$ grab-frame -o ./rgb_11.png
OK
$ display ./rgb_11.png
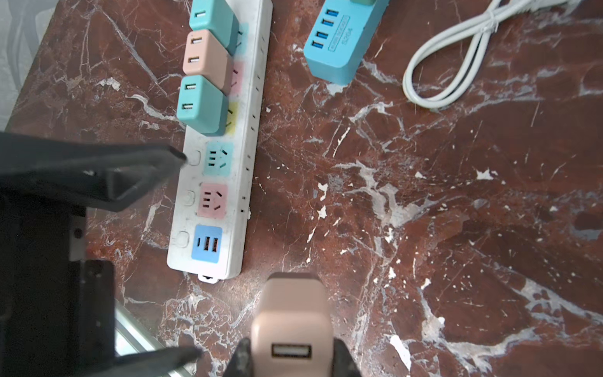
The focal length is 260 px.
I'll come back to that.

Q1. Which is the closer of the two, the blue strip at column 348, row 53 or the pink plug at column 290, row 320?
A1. The pink plug is in front.

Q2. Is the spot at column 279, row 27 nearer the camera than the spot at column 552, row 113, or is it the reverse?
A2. I'd say the spot at column 552, row 113.

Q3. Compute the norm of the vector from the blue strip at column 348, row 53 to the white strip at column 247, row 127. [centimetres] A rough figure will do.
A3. Estimated: 12 centimetres.

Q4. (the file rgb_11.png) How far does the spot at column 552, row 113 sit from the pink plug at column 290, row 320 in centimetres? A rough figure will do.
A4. Roughly 27 centimetres.

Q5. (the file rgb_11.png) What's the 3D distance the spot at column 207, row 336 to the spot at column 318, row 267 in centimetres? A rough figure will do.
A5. approx 15 centimetres

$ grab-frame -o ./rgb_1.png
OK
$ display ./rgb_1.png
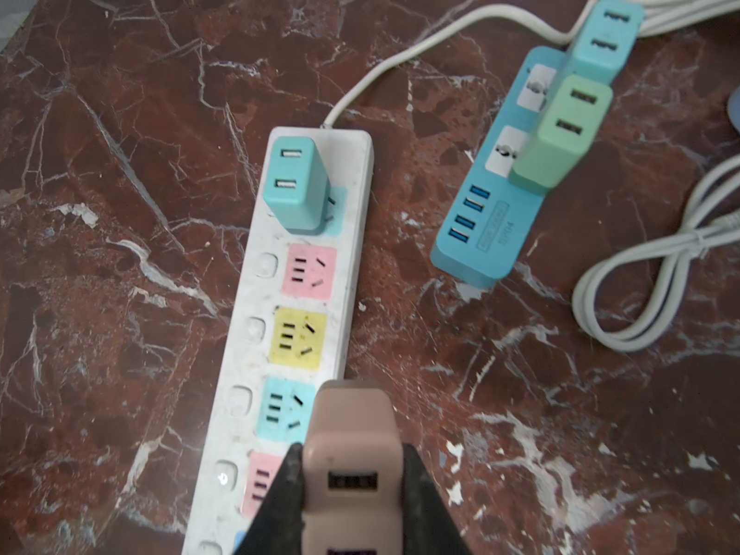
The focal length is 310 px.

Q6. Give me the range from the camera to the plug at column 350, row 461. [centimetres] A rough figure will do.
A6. The plug at column 350, row 461 sits about 8 centimetres away.

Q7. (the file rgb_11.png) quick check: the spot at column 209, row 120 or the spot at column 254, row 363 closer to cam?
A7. I'd say the spot at column 254, row 363.

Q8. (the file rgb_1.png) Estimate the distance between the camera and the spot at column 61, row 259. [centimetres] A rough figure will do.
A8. Close to 26 centimetres.

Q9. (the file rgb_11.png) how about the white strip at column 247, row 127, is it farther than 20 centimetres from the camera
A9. yes

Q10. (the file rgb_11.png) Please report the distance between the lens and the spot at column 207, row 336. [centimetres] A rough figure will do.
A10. Close to 28 centimetres.

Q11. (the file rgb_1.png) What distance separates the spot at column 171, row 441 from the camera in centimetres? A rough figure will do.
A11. 22 centimetres.

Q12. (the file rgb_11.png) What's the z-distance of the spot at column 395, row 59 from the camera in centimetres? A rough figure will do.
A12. Approximately 27 centimetres.

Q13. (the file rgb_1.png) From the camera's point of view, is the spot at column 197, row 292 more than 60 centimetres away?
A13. no

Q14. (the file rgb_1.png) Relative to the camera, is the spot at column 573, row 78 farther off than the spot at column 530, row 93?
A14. no

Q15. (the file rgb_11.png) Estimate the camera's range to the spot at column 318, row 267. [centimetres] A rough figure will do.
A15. It's about 26 centimetres away.

